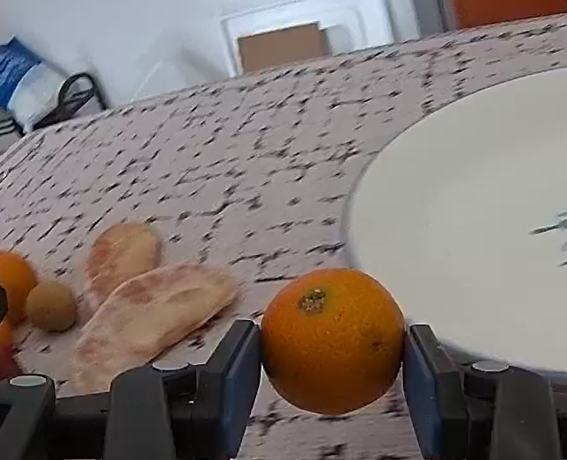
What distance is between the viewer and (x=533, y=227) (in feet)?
0.860

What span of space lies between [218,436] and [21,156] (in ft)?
1.850

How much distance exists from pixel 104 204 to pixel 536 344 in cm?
30.0

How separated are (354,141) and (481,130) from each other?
0.101m

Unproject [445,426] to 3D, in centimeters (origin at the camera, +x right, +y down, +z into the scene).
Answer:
(2.4, 3.0, 9.3)

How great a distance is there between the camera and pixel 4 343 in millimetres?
304

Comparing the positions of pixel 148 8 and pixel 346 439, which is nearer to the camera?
pixel 346 439

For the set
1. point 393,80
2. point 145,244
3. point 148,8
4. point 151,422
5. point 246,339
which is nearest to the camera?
point 151,422

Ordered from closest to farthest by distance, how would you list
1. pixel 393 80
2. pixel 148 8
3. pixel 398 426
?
pixel 398 426
pixel 393 80
pixel 148 8

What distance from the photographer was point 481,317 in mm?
227

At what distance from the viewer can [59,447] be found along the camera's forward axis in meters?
0.090

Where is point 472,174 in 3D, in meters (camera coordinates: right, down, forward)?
(0.086, -0.025, 0.291)

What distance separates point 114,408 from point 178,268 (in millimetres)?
218

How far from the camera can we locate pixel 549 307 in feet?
0.729

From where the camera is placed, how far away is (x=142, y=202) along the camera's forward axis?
403 millimetres

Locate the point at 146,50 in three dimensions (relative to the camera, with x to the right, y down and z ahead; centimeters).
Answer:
(-42.1, -53.8, 191.9)

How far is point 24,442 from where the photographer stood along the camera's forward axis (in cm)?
7.5

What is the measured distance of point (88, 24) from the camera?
6.285 feet

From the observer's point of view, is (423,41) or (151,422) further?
(423,41)

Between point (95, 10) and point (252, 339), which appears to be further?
point (95, 10)

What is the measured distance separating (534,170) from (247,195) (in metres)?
0.159

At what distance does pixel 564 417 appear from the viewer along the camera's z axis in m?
0.085

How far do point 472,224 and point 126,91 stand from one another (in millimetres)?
1882
